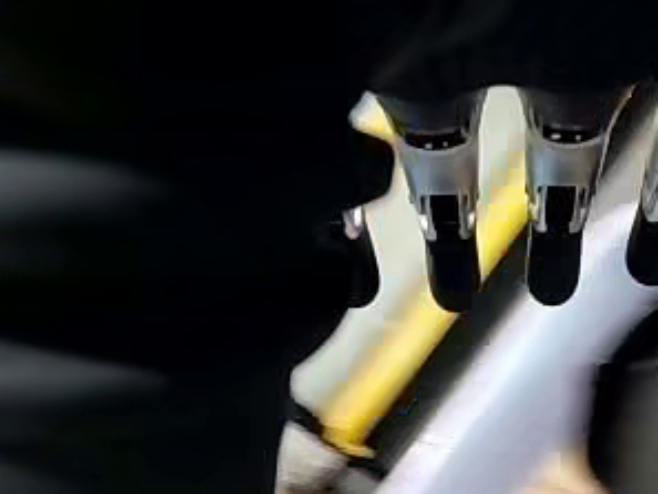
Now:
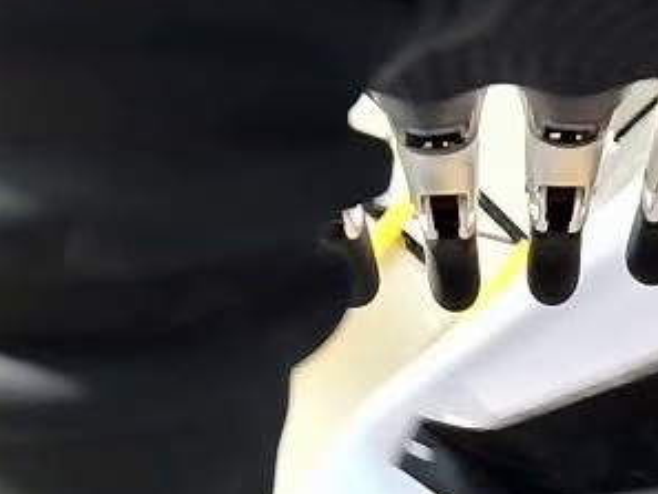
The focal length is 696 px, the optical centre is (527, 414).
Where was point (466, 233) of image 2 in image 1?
on the gripper
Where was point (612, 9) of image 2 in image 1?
on the gripper
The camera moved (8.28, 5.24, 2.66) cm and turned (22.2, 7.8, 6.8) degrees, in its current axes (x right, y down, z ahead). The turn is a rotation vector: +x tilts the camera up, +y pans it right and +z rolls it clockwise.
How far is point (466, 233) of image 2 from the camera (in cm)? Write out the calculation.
In image 1: it moves with the camera, so can't triangulate
Estimated depth ≈ 16.3 cm
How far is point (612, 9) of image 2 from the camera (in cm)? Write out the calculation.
In image 1: it moves with the camera, so can't triangulate
Estimated depth ≈ 7.2 cm
